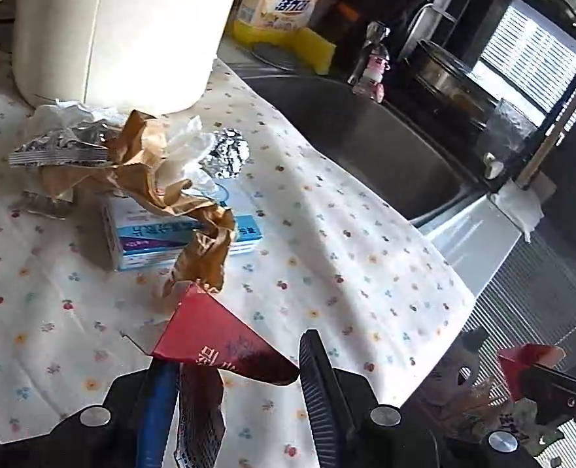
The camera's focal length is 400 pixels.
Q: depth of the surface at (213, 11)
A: 12.8 inches
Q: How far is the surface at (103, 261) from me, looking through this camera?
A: 9.6 inches
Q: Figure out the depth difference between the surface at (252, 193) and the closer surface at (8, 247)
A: 5.4 inches
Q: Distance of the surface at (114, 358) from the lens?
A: 8.1 inches
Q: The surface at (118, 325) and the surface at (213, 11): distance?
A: 11.2 inches
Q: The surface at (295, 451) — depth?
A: 8.2 inches
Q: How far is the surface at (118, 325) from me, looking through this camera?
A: 8.7 inches
